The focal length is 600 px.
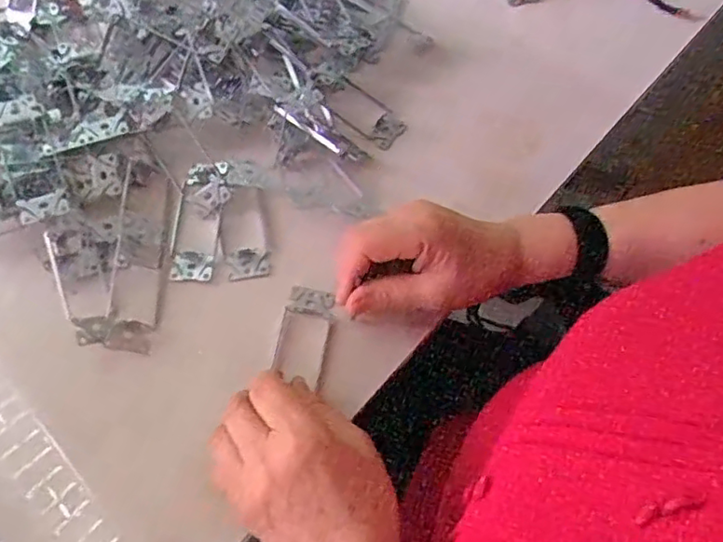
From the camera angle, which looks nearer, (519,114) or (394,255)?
(394,255)

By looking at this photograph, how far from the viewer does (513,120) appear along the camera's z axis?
541 mm

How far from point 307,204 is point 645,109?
0.301 meters

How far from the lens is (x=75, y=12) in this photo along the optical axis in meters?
0.489

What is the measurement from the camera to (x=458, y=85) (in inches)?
21.07

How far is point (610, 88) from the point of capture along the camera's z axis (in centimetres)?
56.1

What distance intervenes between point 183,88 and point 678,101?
0.417 m

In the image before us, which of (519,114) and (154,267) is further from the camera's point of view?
(519,114)

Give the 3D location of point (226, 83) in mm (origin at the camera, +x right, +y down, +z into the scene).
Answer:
(-116, -161, 507)

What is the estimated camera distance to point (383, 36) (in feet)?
1.707

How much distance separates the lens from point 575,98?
21.86 inches

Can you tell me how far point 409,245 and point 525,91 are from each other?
233 millimetres

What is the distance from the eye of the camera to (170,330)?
0.450 m

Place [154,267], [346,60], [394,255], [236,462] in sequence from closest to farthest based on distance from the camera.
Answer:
[236,462] → [394,255] → [154,267] → [346,60]

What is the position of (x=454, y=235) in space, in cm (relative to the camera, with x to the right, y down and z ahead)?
(6.3, -2.5, 41.4)

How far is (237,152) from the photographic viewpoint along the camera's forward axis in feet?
1.605

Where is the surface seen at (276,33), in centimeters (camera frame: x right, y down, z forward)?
(-7.5, -20.8, 51.7)

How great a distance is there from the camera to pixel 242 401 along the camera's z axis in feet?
1.220

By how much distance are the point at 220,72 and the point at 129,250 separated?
0.565 ft

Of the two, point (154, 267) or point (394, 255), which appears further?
point (154, 267)

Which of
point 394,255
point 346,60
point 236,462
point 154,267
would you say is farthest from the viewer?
point 346,60

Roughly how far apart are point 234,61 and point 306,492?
0.350 meters

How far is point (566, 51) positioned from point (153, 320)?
0.440m
